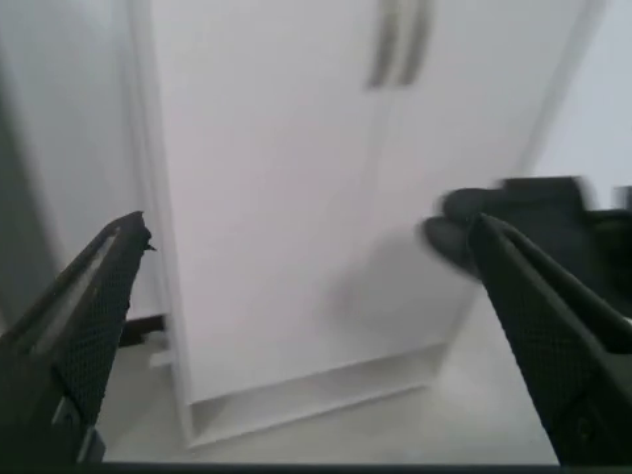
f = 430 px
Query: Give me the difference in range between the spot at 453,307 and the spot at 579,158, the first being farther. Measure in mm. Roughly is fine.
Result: About 231 mm
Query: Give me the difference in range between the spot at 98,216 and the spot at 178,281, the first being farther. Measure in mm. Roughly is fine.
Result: About 219 mm
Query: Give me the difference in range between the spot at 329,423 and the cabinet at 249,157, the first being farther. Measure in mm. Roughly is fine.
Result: About 390 mm
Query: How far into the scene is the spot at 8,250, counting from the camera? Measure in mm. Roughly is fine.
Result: About 509 mm
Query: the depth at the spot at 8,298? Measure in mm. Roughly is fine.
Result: About 489 mm
